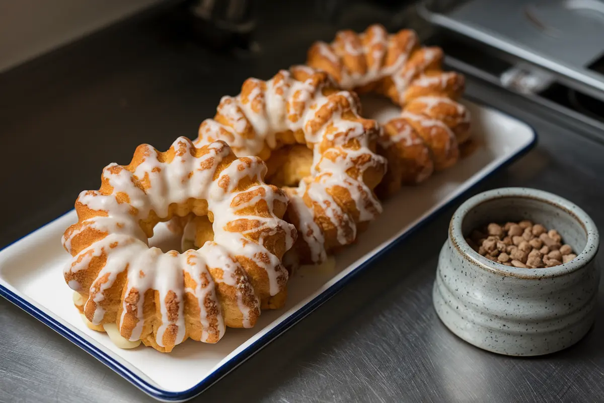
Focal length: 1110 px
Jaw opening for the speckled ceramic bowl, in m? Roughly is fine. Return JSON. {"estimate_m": 0.07}
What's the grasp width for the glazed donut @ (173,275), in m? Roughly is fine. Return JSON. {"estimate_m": 0.09}
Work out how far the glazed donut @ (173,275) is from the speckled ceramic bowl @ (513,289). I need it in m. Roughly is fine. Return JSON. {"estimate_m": 0.14}
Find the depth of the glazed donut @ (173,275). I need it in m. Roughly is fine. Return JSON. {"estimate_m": 0.44}
